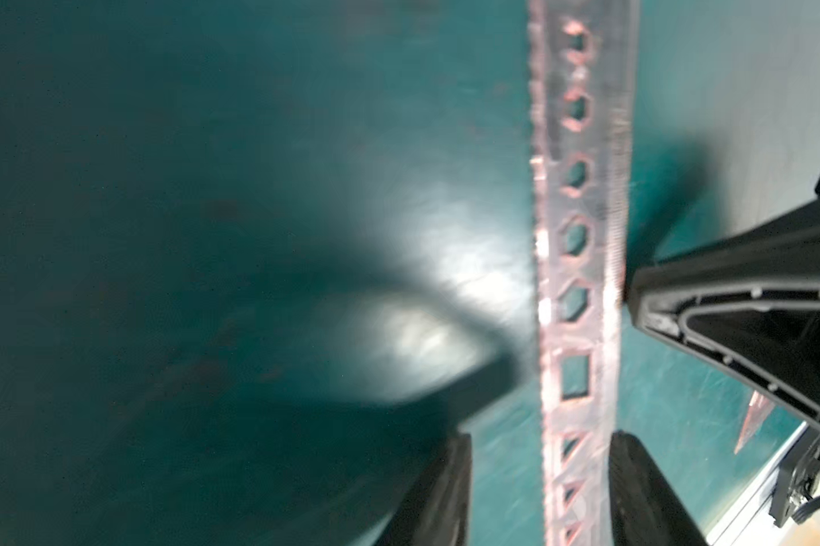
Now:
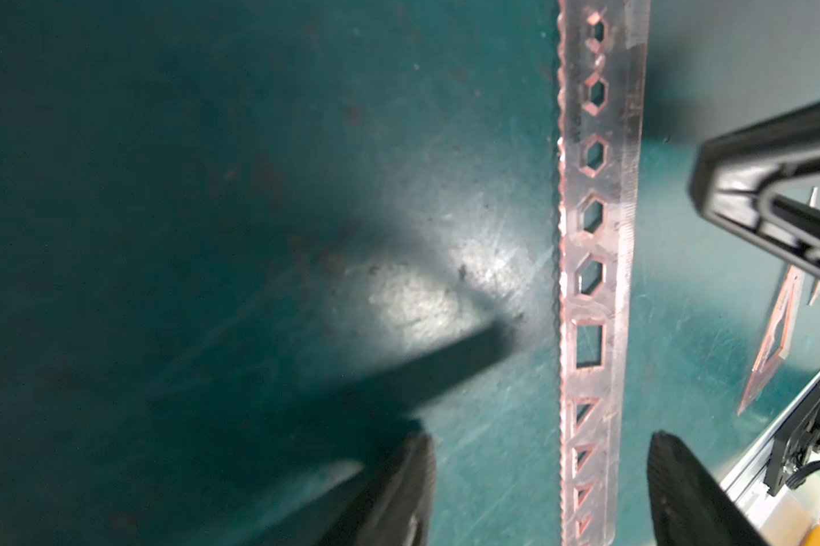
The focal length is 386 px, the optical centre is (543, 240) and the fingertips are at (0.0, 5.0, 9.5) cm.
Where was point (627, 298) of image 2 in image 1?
[617, 325]
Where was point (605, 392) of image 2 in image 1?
[594, 425]
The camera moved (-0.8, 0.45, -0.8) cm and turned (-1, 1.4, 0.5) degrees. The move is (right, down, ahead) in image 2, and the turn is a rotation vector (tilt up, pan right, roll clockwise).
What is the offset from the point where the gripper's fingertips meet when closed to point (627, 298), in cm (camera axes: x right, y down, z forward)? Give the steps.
In image 1: (617, 325)
Lens distortion: small
Corrected for the turn = (617, 325) rotated by (1, -1.4, -0.5) degrees = (608, 317)
Shift in x = 608 - 627 = -19 px
Pixels from centre = 608 - 543 = 65 px
Depth = (focal length * move right - pixels from centre * move ahead) / shift = (386 * (-0.8) - 65 * (-0.8)) / (-19) = (-308.8 - (-52)) / (-19) = -256.8 / (-19) = 13.5 cm
Right of the camera = (x - centre x) * depth / focal length = (627 - 543) * 13.5 / 386 = 2.9 cm
Down from the camera = (y - centre y) * depth / focal length = (298 - 240) * 13.5 / 386 = 2.0 cm
From the fingertips = (right, down, depth) - fingertips = (2.9, 2.0, 13.5) - (0.0, 5.0, 9.5) = (2.9, -3.0, 4.0) cm
Between the fingers? no
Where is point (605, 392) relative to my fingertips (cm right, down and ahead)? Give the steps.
In image 1: (594, 425)
Lens distortion: small
Corrected for the turn = (594, 425) rotated by (1, -1.4, -0.5) degrees = (586, 416)
Shift in y = 416 - 392 = 24 px
Pixels from centre = 416 - 240 = 176 px
Depth = (focal length * move down - pixels from centre * move ahead) / shift = (386 * 0.45 - 176 * (-0.8)) / 24 = (173.7 - (-140.8)) / 24 = 314.5 / 24 = 13.1 cm
Right of the camera ~ 2.1 cm
Down from the camera ~ 4.8 cm
From the fingertips = (right, down, depth) - fingertips = (2.1, 4.8, 13.1) - (0.0, 5.0, 9.5) = (2.1, -0.2, 3.6) cm
Between the fingers? no
